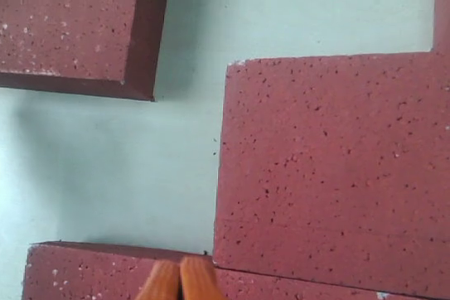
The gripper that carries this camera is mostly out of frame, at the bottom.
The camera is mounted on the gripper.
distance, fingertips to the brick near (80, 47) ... 18.1 cm.
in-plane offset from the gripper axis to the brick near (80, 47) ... 6.0 cm to the left, 6.1 cm up.
